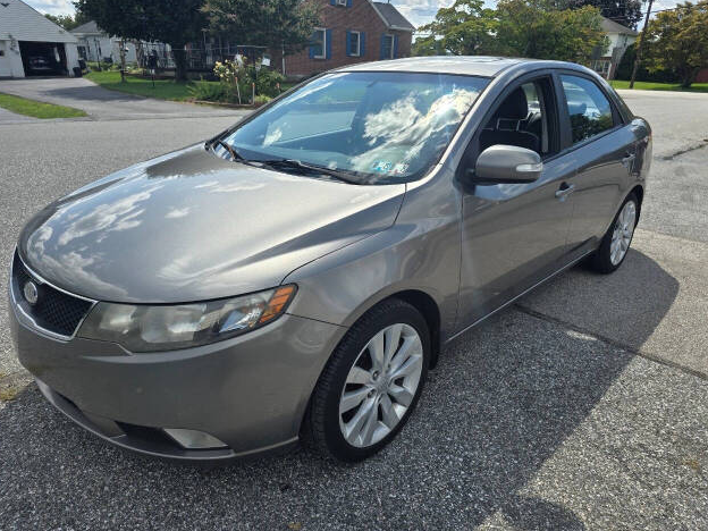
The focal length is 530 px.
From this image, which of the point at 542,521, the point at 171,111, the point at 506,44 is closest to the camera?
the point at 542,521

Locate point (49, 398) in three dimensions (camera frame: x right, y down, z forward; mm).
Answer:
(-1249, 547, 2180)

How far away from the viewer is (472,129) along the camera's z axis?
8.75ft

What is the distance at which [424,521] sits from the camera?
2065mm

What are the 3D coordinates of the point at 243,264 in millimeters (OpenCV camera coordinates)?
(-394, -2, 1894)

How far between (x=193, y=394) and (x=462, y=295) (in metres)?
1.42

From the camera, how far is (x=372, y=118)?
3.01m

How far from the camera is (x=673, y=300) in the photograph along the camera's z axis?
415cm

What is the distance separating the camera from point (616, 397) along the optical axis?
2890 millimetres

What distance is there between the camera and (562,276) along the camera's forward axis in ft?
15.0

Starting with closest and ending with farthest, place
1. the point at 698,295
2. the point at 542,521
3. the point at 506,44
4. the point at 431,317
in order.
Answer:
the point at 542,521 → the point at 431,317 → the point at 698,295 → the point at 506,44

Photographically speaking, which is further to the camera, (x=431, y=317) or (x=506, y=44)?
(x=506, y=44)

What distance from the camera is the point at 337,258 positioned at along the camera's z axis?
6.57 feet

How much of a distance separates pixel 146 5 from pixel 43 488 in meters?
30.4

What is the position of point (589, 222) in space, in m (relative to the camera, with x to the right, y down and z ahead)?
(1.68, -0.30, 3.80)

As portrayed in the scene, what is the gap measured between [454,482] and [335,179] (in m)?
1.45

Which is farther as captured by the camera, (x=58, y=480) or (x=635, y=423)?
(x=635, y=423)

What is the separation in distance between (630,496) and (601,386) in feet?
2.80

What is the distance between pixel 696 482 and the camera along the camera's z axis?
7.56ft

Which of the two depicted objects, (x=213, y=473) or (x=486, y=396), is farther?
(x=486, y=396)

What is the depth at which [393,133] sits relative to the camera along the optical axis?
9.17 feet

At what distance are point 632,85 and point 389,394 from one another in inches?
1952

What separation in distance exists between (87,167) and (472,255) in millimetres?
7151
